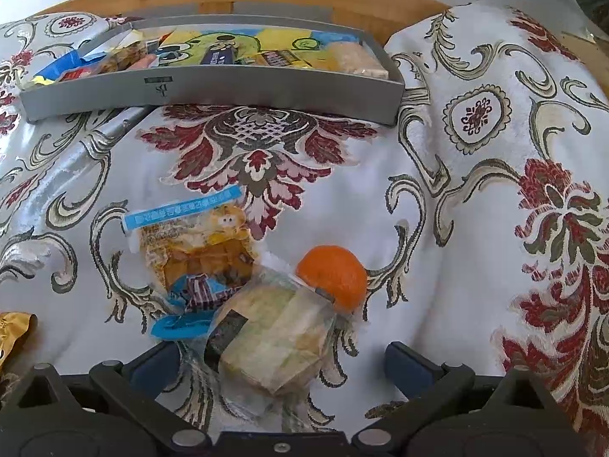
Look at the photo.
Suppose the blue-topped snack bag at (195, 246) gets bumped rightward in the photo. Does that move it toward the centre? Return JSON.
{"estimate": "yes"}
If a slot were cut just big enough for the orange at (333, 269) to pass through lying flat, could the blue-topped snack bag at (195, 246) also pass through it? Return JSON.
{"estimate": "no"}
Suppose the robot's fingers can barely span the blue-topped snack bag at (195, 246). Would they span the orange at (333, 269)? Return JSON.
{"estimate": "yes"}
